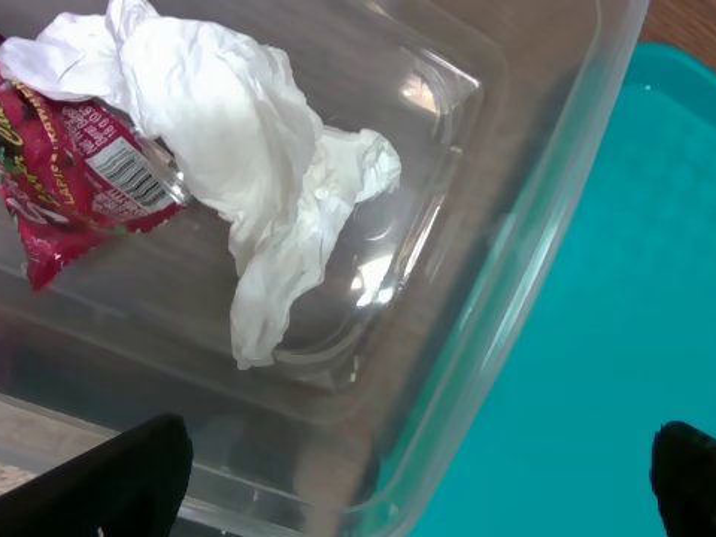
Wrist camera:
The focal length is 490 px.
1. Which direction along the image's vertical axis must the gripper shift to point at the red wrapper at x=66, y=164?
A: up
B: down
A
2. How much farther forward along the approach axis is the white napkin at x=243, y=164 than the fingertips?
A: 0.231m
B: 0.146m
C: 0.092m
C
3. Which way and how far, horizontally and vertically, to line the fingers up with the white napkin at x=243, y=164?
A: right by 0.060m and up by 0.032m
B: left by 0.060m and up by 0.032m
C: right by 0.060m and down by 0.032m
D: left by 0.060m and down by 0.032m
B
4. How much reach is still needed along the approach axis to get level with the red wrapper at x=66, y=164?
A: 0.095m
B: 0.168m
A
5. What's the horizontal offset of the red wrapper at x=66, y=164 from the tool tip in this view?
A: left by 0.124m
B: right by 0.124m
A
